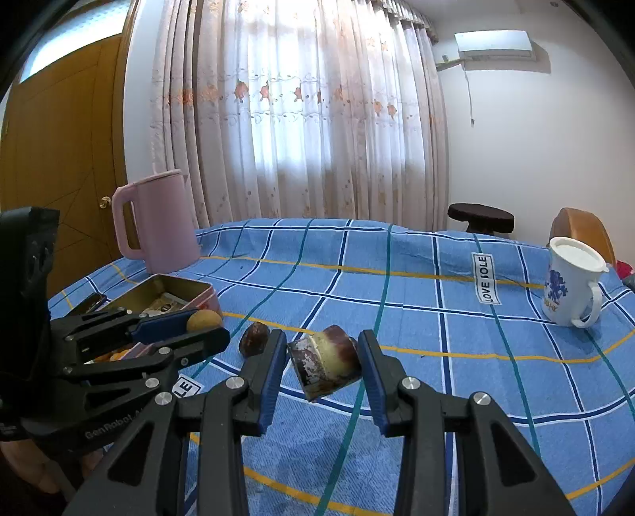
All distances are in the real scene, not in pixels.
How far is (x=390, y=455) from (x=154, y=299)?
0.39 m

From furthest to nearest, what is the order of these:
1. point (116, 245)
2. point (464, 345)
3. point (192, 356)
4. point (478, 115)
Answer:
point (478, 115) → point (116, 245) → point (464, 345) → point (192, 356)

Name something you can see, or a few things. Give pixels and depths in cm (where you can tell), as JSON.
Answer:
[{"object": "pink jug", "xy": [158, 222], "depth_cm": 42.1}, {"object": "white mug", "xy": [573, 291]}]

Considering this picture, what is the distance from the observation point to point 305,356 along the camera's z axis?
0.11 m

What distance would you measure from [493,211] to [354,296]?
2.03 m

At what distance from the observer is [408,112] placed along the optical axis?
5.280ft

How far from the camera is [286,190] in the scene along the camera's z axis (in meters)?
1.29

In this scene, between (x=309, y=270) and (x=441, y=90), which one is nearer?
(x=309, y=270)

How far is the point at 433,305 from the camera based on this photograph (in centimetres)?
28.6

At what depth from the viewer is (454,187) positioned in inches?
82.99

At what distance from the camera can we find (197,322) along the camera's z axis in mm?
147

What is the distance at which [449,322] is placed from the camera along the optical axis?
25.1 cm

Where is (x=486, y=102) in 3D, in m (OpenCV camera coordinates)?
(1.593, -1.636, 1.473)

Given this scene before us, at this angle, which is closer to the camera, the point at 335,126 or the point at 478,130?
the point at 335,126

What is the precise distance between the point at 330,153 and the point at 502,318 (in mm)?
1373

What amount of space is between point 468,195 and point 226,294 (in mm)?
2482

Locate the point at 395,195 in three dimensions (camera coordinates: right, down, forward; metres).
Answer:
(0.592, -0.611, 1.785)

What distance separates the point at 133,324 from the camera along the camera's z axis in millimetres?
131
